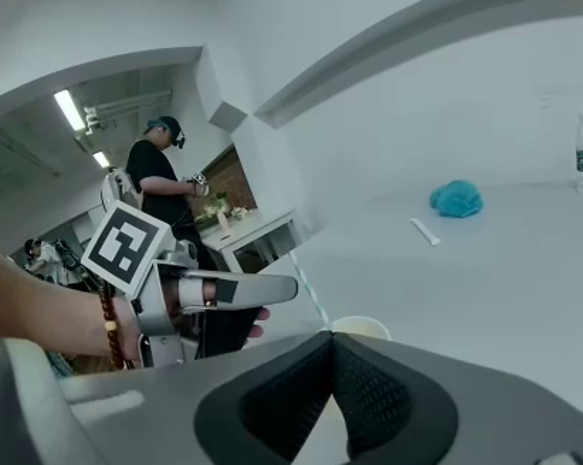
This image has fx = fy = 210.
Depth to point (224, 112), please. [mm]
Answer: 1480 mm
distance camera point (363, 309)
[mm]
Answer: 330 mm
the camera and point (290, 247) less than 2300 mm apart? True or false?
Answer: true
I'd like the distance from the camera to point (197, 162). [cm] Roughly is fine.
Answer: 292 cm
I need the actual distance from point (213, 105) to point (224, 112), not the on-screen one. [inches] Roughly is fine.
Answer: 5 in
